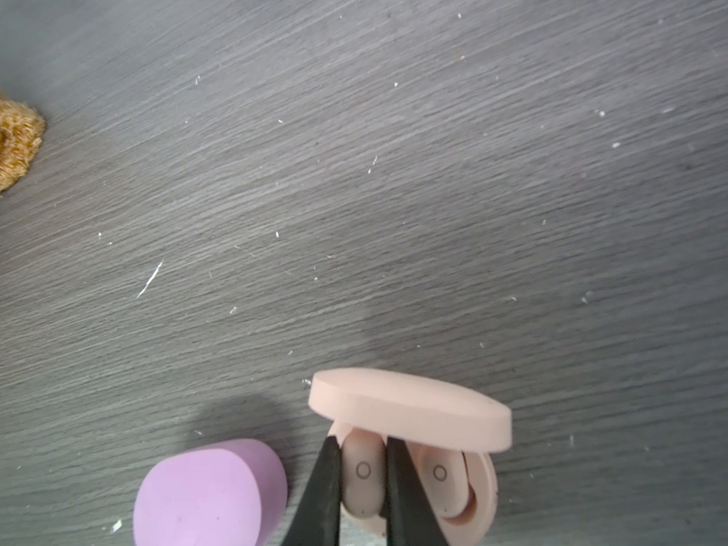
(1) Pixel column 510, row 324 — depth? Give it in meters.
Solution: Roughly 0.12 metres.
(2) How far into the scene is pixel column 714, row 451, counting from the camera? Give it in meters.
Solution: Roughly 0.10 metres.
(3) How far is pixel column 480, row 93 from where the picture was taken? Give it in meters.
Solution: Roughly 0.14 metres.
(4) Find the depth of pixel column 713, row 514. Give it in meters.
Solution: Roughly 0.09 metres.
(5) Tell me how far into the scene pixel column 438, row 331 sits, measured from the camera. Give it in meters.
Solution: Roughly 0.13 metres.
(6) Tell me how far it is between pixel column 713, row 514 and pixel column 510, row 324. Give it in meters.
Solution: Roughly 0.08 metres.
(7) Checking: how far is pixel column 186, row 458 from my camera right now? Give it in meters.
Solution: Roughly 0.12 metres.
